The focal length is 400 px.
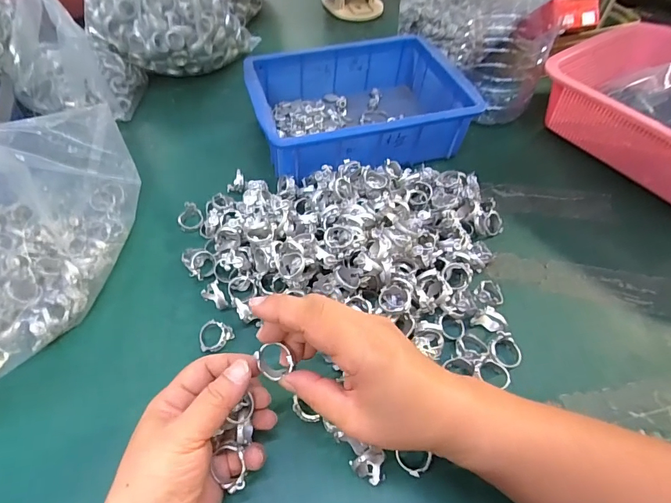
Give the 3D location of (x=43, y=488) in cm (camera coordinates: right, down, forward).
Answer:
(-20.7, 16.8, 26.3)

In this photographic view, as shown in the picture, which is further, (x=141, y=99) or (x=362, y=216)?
(x=141, y=99)

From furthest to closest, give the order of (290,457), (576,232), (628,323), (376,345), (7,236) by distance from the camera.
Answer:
(576,232) > (628,323) > (7,236) > (290,457) > (376,345)

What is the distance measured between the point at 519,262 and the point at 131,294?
1.228ft

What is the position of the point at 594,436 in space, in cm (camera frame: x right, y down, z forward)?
(14.6, 10.6, 24.2)

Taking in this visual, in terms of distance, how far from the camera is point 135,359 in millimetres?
319

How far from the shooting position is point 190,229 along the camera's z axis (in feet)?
1.324

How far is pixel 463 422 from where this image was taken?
0.738ft

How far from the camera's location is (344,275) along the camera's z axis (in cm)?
34.9

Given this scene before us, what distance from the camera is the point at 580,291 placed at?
0.391 meters

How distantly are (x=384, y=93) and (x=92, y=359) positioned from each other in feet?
1.568

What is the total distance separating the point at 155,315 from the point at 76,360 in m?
0.071

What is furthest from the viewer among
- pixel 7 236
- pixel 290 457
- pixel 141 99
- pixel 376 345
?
pixel 141 99

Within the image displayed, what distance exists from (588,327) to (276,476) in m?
0.290

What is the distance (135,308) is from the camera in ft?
1.138

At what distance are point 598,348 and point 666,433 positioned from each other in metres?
0.070

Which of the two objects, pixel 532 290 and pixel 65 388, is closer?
pixel 65 388

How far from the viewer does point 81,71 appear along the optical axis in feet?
1.447

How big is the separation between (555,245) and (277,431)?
1.076 feet

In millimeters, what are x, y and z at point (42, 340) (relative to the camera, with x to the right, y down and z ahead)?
(-240, 73, 304)

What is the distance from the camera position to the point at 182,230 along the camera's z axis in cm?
40.3

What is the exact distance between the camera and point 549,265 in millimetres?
408

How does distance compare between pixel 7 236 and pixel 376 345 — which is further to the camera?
pixel 7 236
